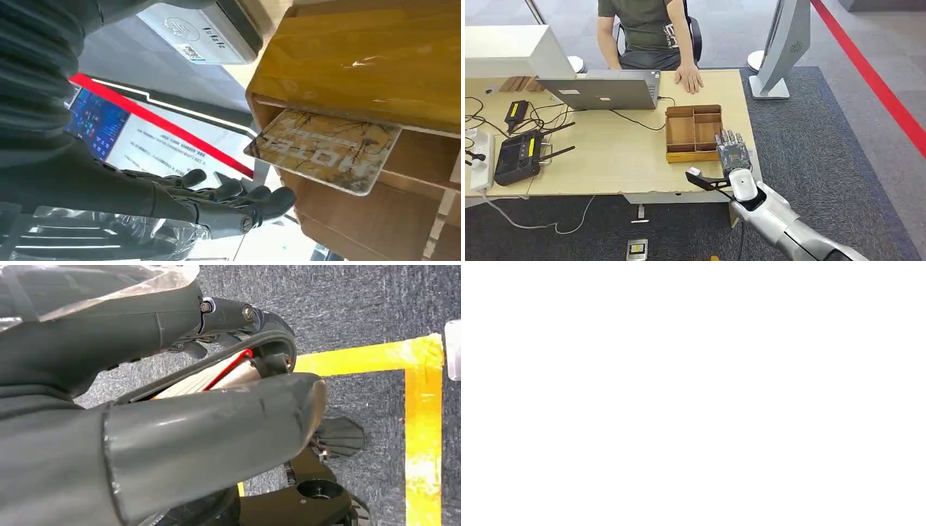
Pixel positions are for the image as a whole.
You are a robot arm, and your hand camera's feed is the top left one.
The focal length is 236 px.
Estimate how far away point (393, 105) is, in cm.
9.3
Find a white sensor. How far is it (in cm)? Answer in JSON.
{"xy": [203, 33], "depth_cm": 17.6}
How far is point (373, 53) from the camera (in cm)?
10.7
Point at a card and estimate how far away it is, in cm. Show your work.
Position in the image: (326, 148)
Edge pixels: (270, 123), (383, 164)
Span in pixels = √((383 - 270)² + (164 - 123)²) = 120 px
Physical span ≈ 5.3 cm
Depth = focal length · physical span / span in pixels = 236 · 5.3 / 120 = 10.4 cm
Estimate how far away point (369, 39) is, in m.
0.111
